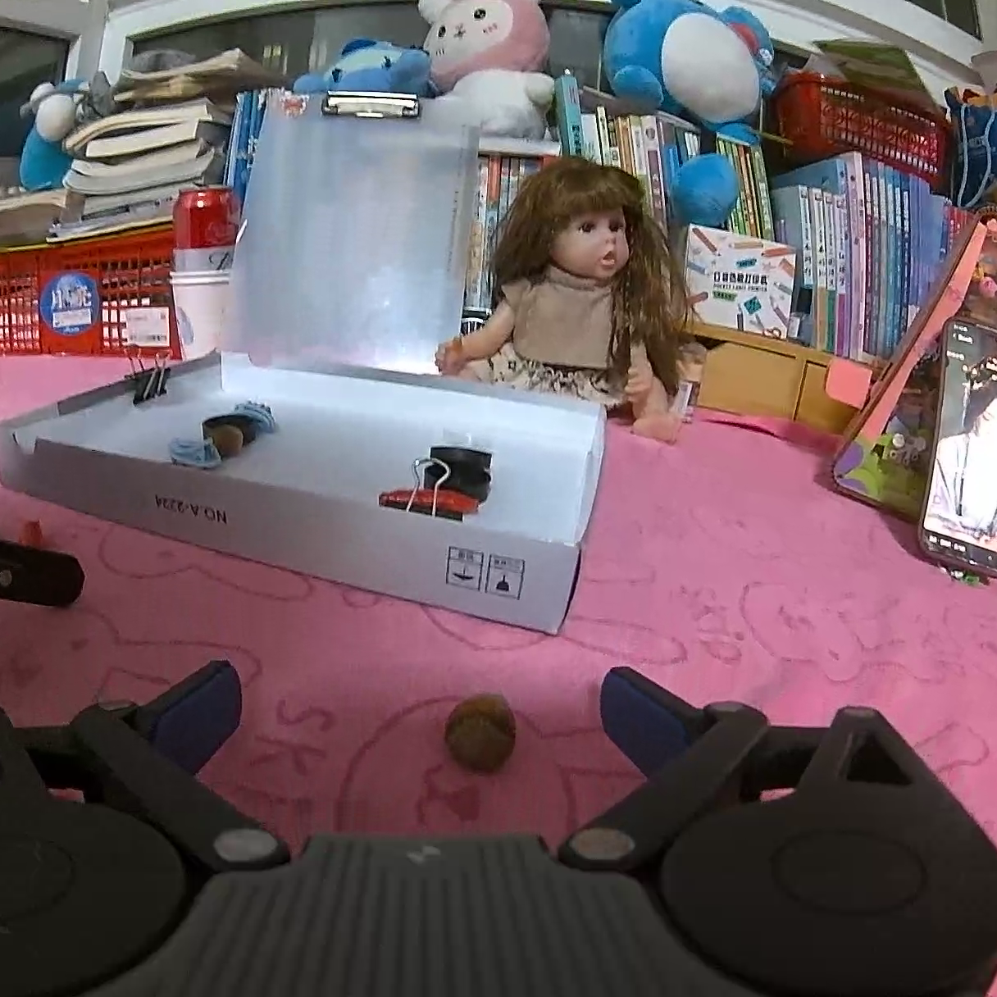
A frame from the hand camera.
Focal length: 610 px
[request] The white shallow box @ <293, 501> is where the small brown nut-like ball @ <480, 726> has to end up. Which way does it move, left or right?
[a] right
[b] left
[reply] b
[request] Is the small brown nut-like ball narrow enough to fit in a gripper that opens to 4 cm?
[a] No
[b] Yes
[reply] b
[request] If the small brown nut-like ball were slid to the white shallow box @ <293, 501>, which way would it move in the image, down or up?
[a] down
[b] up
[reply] b
